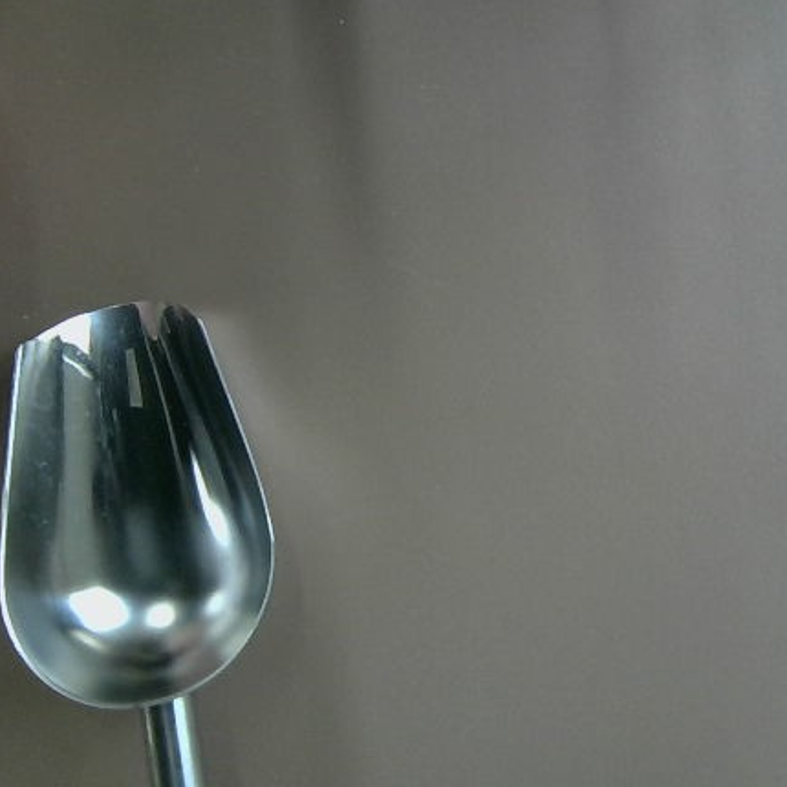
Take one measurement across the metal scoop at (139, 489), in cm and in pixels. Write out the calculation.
True span ≈ 14.4 cm
Opposite edges: (128, 705), (150, 305)
Span in the image = √((150 - 128)² + (705 - 305)²) = 401 px
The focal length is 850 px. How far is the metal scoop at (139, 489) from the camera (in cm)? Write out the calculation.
Depth = focal length · true span / span in the image = 850 · 14.4 / 401 = 30.5 cm
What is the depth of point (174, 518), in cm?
31.2
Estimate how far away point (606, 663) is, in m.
0.35
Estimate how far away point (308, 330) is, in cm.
34.1
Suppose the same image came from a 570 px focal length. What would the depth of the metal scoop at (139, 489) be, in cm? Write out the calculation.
Depth = focal length · true span / span in the image = 570 · 14.4 / 401 = 20.5 cm
